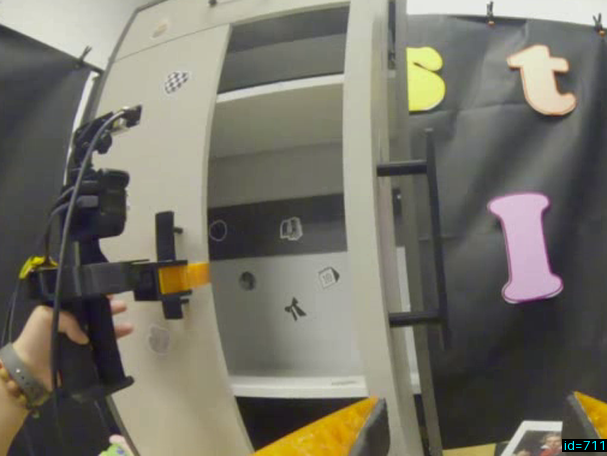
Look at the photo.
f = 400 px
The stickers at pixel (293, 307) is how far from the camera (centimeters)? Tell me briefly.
Around 78.0 centimetres.
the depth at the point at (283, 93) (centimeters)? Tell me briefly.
It's about 50.1 centimetres away.
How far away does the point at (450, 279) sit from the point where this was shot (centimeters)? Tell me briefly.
Roughly 89.6 centimetres from the viewpoint.
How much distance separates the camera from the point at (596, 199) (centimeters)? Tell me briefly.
79.6 centimetres from the camera.
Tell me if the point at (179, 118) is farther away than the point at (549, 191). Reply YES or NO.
NO
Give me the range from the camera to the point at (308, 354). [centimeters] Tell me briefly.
Close to 76.1 centimetres.
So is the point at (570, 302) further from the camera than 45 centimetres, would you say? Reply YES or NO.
YES
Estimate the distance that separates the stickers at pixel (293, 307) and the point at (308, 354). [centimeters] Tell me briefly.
Around 11.2 centimetres.
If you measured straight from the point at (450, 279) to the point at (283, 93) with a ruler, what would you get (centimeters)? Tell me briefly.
Approximately 66.4 centimetres.
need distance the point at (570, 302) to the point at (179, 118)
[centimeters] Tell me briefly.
Straight line: 98.3 centimetres.
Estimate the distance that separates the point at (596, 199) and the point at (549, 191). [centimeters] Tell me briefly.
Somewhere around 14.4 centimetres.
